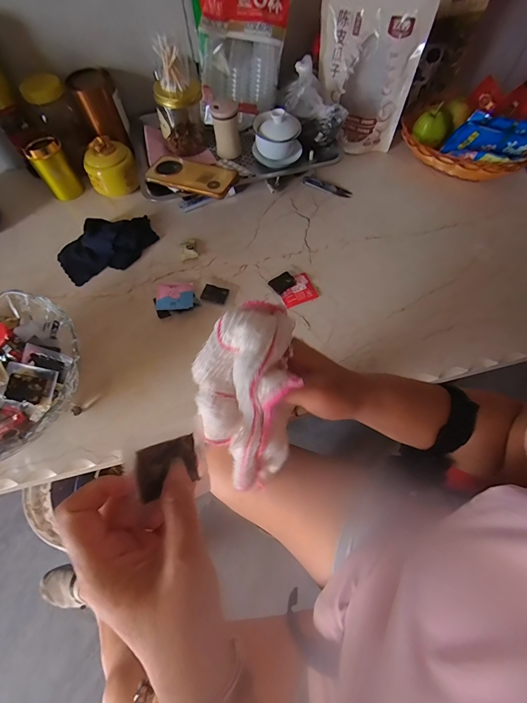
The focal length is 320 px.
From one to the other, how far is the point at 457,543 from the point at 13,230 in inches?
33.24

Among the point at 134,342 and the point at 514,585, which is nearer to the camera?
the point at 514,585

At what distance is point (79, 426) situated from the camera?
1.498 feet

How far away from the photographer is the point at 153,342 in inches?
19.93

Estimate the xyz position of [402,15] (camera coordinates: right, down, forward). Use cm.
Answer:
(23.2, -56.1, 53.5)

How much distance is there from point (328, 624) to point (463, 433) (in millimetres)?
239

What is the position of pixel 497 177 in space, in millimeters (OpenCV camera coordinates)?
(461, -342, 631)

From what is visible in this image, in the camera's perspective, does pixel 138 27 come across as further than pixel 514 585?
Yes

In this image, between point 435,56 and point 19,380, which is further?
point 435,56

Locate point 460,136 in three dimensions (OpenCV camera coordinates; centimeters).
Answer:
(35.4, -38.7, 57.7)

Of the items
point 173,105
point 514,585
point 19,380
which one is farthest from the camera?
point 173,105

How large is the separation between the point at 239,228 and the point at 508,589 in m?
0.608

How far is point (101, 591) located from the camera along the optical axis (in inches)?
6.34

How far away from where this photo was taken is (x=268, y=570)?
74.7 cm

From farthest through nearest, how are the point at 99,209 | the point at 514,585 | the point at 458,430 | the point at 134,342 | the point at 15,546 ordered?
1. the point at 15,546
2. the point at 99,209
3. the point at 134,342
4. the point at 458,430
5. the point at 514,585

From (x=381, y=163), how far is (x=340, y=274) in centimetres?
29.7

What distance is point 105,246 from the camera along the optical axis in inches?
22.93

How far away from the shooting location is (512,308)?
53.0cm

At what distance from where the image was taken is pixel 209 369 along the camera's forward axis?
233mm

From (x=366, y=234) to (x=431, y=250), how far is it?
0.398 feet

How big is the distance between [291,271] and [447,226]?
1.062 feet

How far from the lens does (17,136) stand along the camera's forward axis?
0.632 m

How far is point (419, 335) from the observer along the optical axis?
518 millimetres
